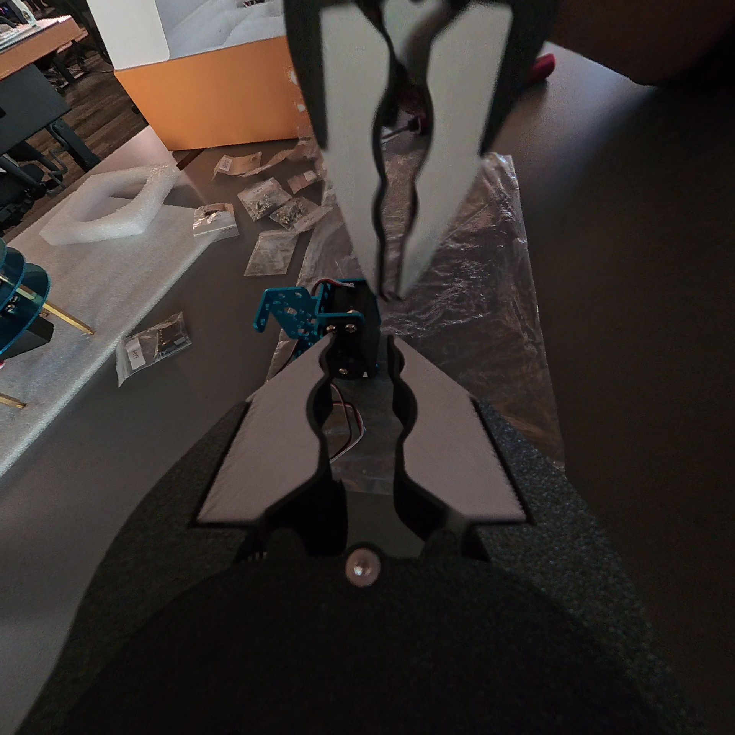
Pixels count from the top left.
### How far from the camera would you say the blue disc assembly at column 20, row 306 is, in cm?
21.9

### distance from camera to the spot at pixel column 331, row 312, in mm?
166

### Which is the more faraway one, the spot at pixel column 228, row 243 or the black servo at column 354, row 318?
spot at pixel column 228, row 243

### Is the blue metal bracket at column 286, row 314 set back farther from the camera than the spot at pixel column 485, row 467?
Yes

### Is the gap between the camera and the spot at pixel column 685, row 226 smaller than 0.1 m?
No

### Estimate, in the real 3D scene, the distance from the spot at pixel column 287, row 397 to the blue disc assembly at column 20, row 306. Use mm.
260

